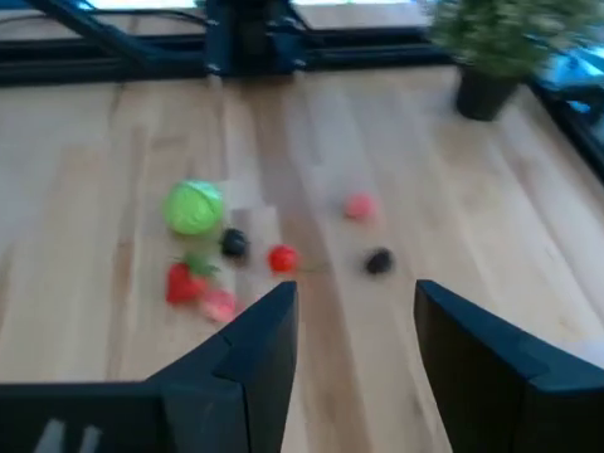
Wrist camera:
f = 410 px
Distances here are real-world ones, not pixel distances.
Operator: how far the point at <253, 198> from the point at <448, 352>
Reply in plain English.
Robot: Approximately 345 mm.
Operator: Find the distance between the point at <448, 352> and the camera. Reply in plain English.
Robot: It's about 83 mm away.
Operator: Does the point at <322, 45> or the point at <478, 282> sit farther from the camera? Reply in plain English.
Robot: the point at <322, 45>
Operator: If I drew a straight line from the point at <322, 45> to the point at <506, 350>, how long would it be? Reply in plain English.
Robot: Somewhere around 560 mm.
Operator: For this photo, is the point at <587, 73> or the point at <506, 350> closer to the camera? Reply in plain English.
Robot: The point at <506, 350>, I think.
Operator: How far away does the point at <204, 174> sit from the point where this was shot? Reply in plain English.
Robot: Estimated at 434 mm.
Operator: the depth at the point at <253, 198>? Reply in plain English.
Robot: Roughly 415 mm.
